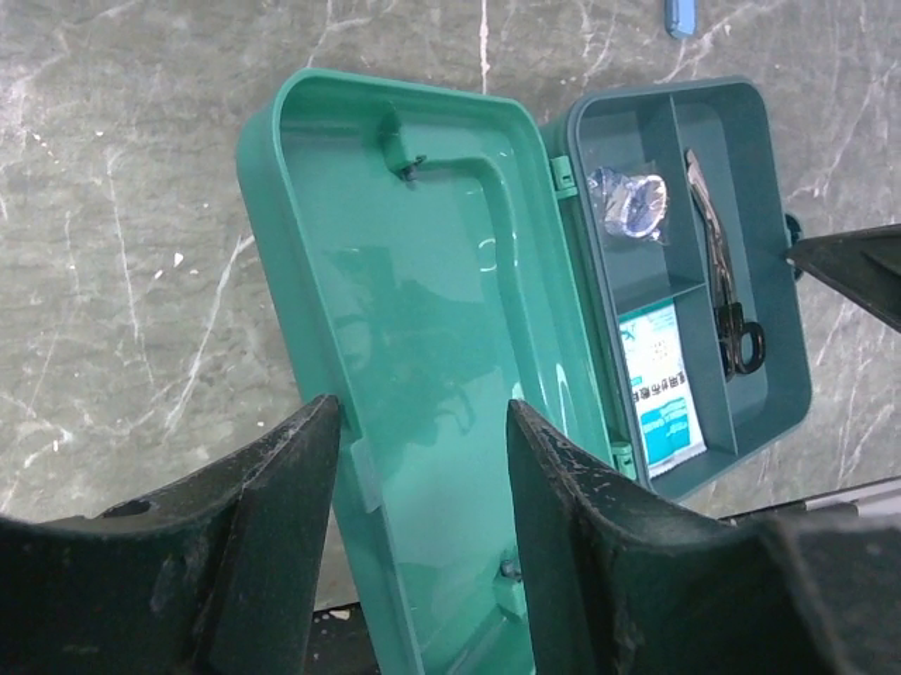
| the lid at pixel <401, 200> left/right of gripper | Left |
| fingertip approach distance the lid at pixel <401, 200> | 8.9 centimetres |
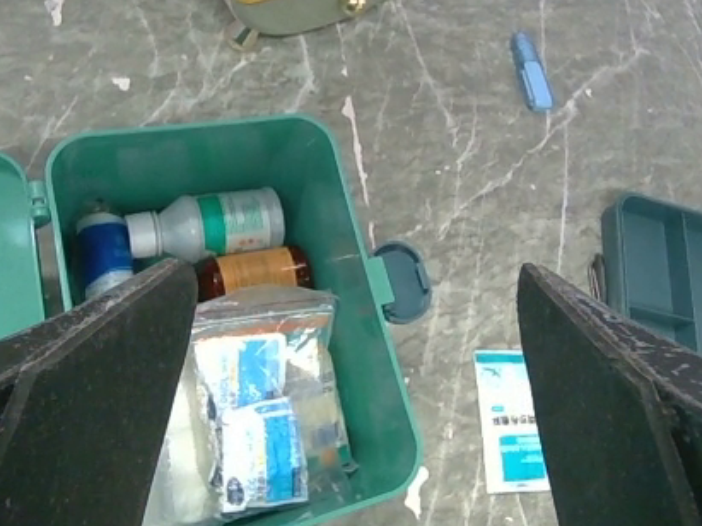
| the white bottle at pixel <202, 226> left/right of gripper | Left |
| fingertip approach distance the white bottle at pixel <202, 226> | 17.9 centimetres |
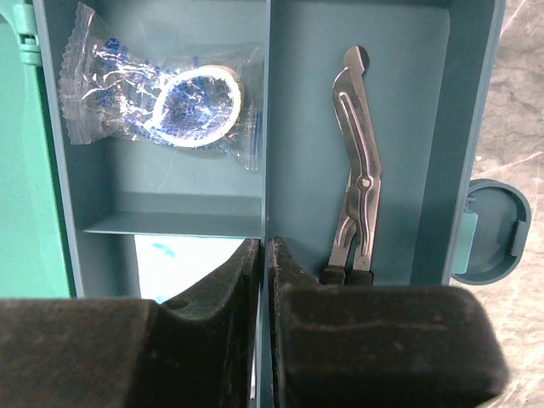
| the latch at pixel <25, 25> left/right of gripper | Left |
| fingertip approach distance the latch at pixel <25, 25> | 3.7 centimetres |
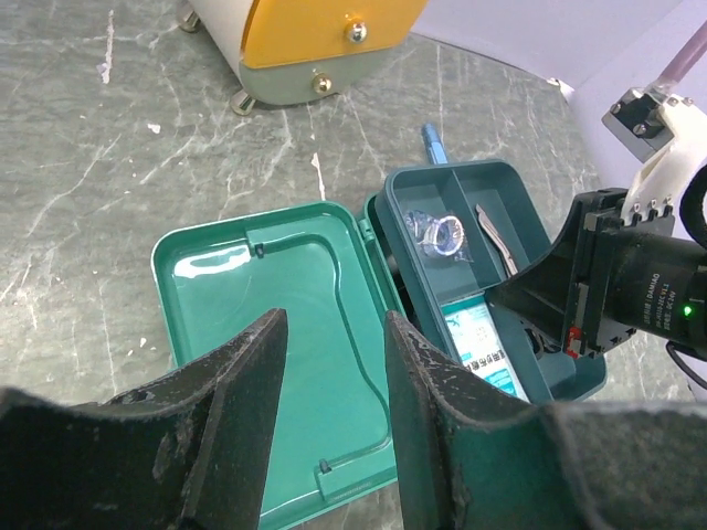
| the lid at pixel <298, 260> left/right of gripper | Left |
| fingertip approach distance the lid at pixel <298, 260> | 15.0 centimetres |
